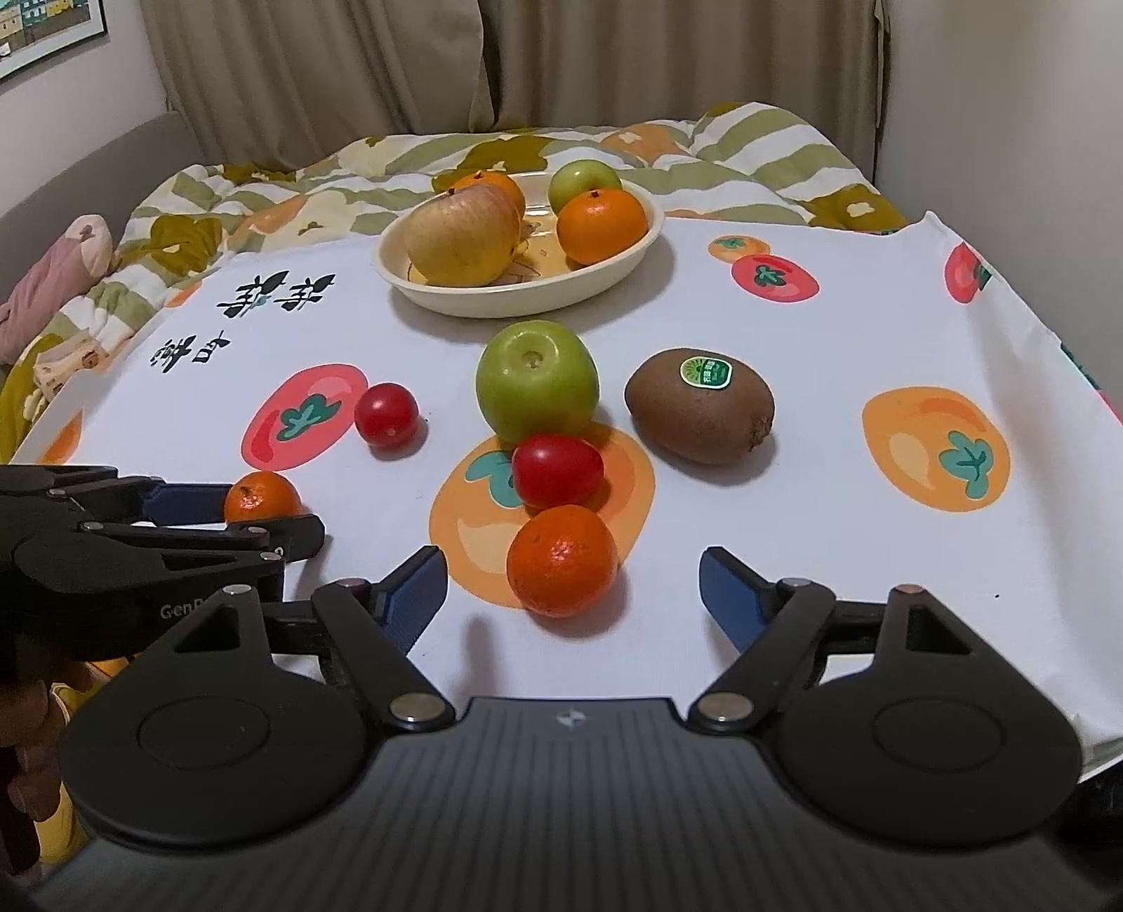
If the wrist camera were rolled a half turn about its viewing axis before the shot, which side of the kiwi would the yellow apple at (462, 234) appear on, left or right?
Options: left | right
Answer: right
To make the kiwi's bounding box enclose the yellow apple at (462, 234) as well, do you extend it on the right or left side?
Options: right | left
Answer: left
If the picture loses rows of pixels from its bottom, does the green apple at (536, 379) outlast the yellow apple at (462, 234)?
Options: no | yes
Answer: no
